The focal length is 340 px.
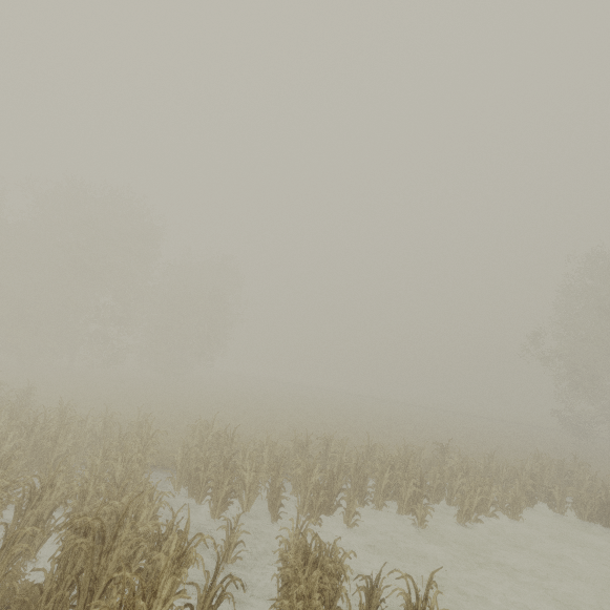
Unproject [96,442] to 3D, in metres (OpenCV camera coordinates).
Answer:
(-7.87, 5.21, 12.83)

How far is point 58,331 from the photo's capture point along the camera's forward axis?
1168 inches

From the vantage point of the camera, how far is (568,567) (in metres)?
10.6

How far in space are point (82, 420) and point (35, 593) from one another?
6.66 metres

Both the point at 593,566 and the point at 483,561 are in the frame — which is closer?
the point at 483,561

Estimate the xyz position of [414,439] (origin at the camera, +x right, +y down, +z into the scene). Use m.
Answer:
(7.22, 8.91, 22.07)

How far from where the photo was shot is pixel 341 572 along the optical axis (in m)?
6.23

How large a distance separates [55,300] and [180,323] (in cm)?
1159

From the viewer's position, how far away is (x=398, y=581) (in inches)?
335

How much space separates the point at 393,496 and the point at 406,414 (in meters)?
26.2

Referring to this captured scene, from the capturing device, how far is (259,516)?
10382 millimetres

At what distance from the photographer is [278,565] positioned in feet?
27.0

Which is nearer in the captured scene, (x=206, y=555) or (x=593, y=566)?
(x=206, y=555)

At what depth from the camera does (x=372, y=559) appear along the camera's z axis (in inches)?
363

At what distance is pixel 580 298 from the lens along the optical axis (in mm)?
30516

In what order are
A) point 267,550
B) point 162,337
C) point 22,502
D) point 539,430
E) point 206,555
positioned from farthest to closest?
point 539,430, point 162,337, point 267,550, point 206,555, point 22,502

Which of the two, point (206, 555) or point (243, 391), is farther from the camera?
point (243, 391)

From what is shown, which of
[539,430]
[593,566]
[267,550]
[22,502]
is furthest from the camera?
[539,430]
